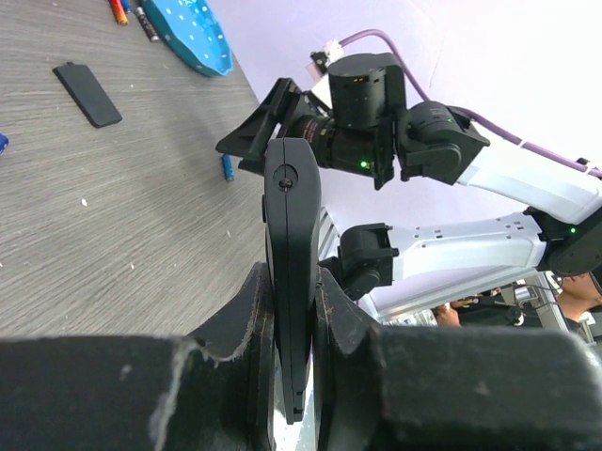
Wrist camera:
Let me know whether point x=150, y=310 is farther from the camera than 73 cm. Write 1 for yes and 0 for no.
0
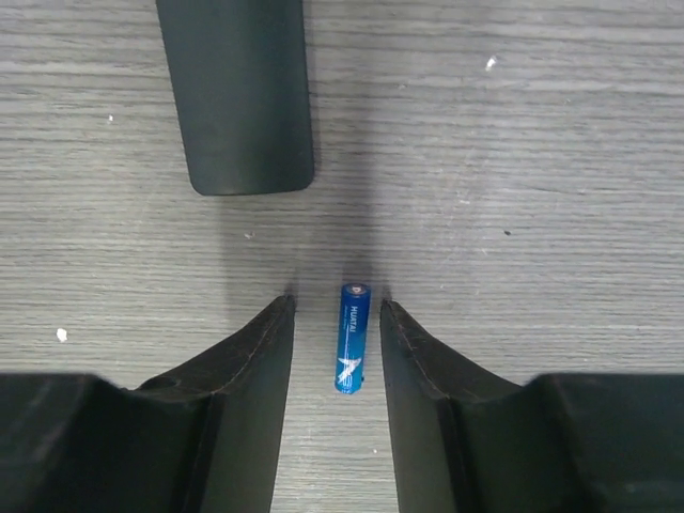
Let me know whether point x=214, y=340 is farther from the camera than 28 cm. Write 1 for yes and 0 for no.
0
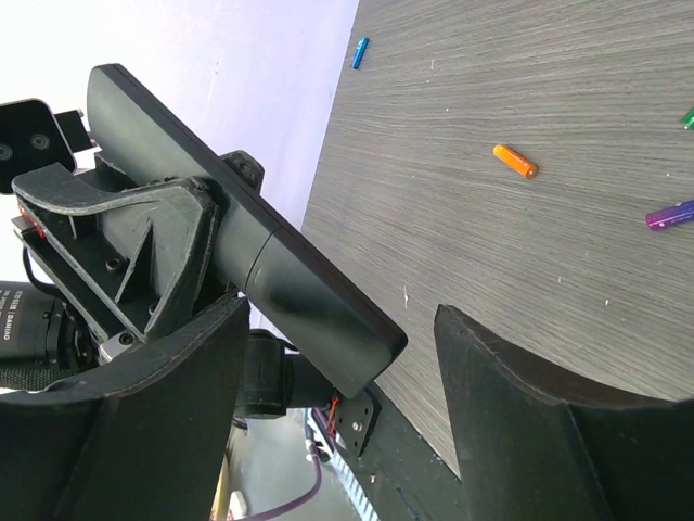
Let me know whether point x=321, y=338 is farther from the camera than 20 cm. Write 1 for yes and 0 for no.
0
